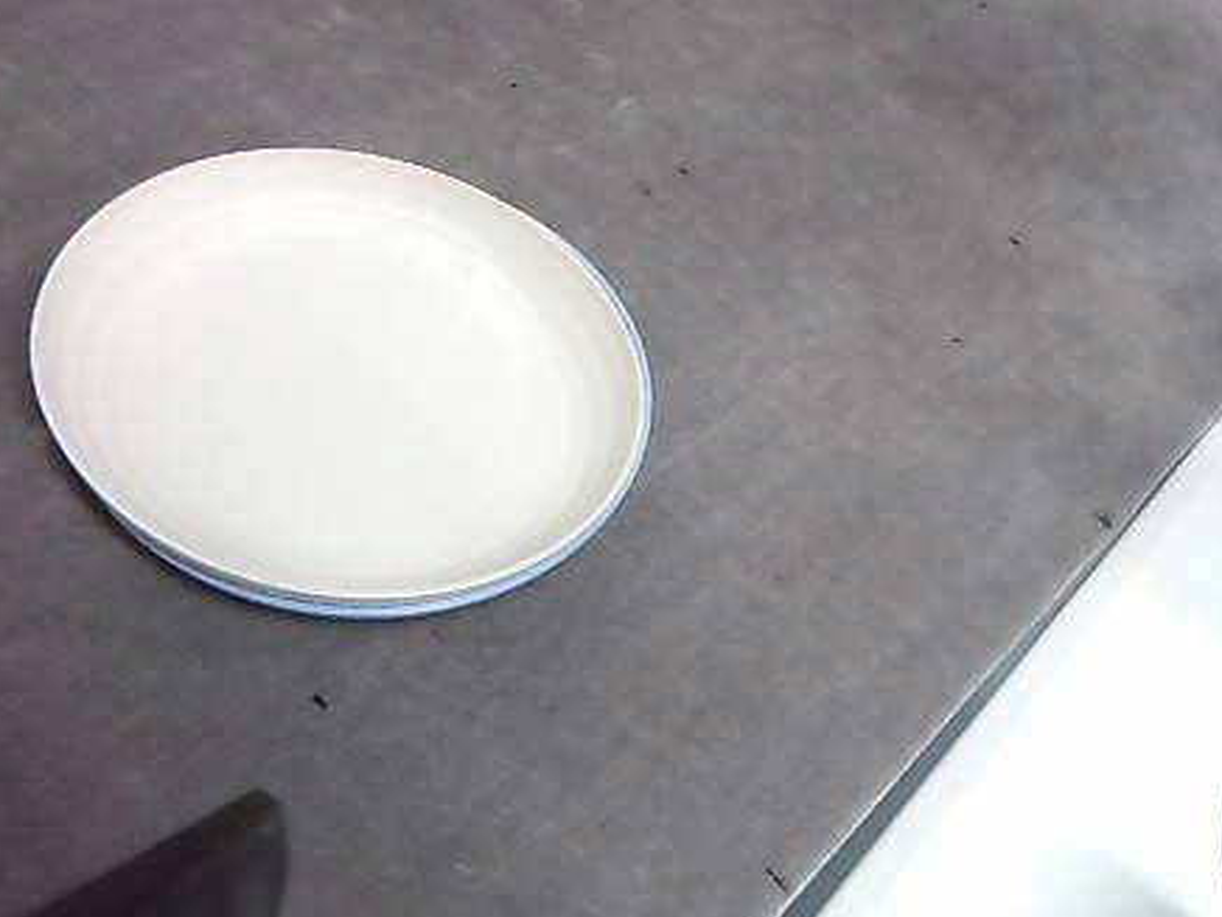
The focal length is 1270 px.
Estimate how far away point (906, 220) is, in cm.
61.7
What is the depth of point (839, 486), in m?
0.517
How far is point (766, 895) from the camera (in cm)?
41.8
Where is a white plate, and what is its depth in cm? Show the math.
Pixel: (334, 377)
Opposite edges: (32, 384), (648, 384)
Apparent span = 648 - 32 = 616 px
Real span: about 21.1 cm
Distance from the camera = focal length * real span / apparent span = 1270 * 21.1 / 616 = 43.5 cm
